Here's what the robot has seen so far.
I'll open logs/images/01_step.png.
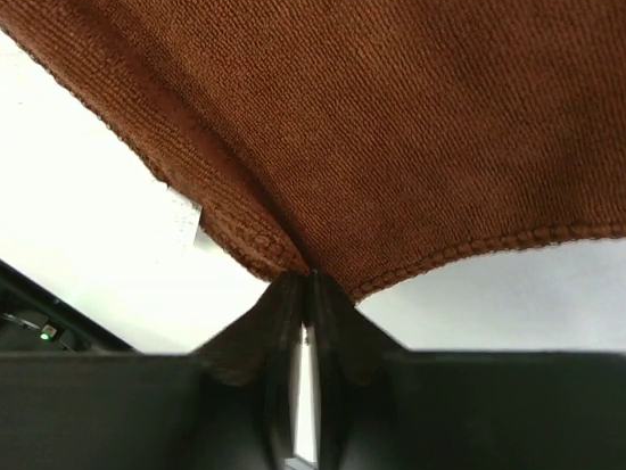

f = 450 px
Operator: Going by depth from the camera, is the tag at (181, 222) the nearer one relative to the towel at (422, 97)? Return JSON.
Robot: {"value": false}
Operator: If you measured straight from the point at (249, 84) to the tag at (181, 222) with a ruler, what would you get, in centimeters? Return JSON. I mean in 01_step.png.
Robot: {"value_cm": 7.1}
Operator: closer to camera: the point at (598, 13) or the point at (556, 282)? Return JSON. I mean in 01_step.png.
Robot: {"value": "point at (598, 13)"}
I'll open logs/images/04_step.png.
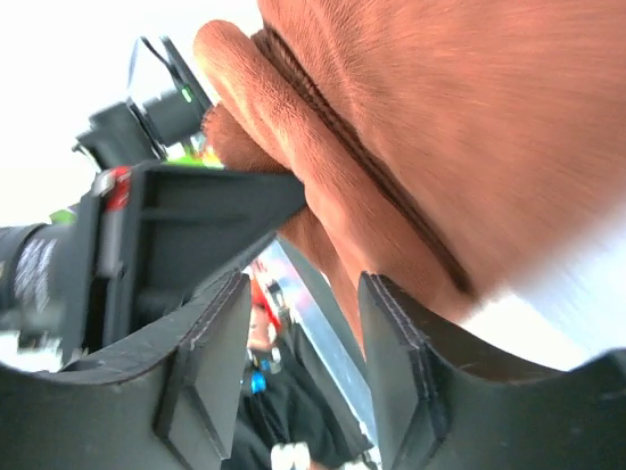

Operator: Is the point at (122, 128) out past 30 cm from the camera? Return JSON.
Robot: {"value": true}
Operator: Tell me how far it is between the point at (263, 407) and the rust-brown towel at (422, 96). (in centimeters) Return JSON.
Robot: {"value_cm": 111.1}
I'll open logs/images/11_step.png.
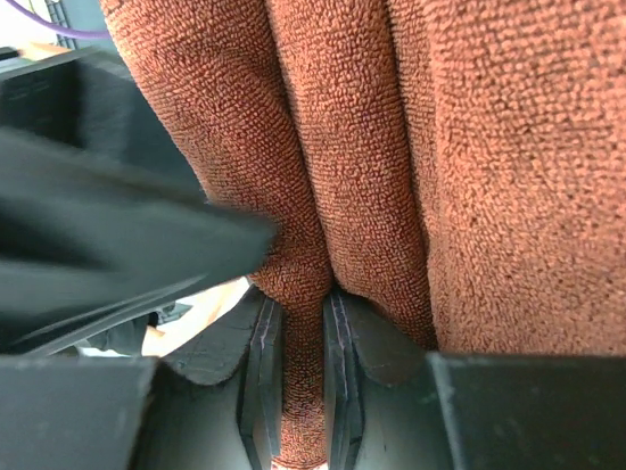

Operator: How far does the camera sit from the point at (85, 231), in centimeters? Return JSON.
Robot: {"value_cm": 9.5}
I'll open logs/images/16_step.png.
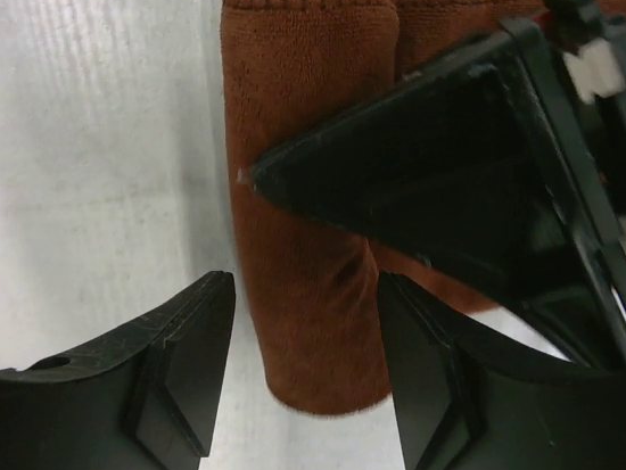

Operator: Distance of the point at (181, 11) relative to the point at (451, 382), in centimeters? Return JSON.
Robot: {"value_cm": 13.9}
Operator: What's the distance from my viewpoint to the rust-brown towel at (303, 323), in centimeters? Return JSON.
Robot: {"value_cm": 15.9}
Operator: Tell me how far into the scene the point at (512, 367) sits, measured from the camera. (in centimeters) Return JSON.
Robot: {"value_cm": 7.1}
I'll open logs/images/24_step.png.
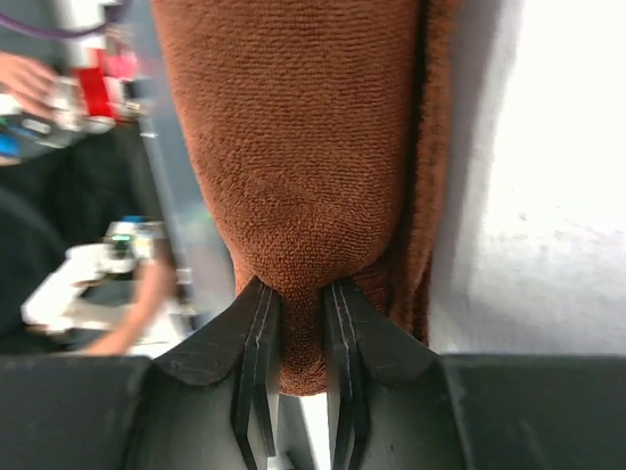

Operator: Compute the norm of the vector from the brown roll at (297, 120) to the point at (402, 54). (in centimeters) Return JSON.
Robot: {"value_cm": 2.8}
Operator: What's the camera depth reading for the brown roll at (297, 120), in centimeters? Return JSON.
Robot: {"value_cm": 10.1}
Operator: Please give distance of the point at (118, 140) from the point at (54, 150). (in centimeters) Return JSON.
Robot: {"value_cm": 14.7}
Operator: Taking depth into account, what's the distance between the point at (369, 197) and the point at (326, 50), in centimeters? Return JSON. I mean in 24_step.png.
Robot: {"value_cm": 3.7}
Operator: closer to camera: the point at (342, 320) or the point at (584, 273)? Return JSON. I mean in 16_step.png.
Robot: {"value": "point at (584, 273)"}
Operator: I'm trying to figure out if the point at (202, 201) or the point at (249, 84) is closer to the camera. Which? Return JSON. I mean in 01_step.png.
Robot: {"value": "point at (249, 84)"}
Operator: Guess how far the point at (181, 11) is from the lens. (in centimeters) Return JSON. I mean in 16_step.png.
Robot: {"value_cm": 14.6}
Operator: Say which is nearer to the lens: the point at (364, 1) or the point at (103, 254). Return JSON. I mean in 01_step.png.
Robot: {"value": "point at (364, 1)"}
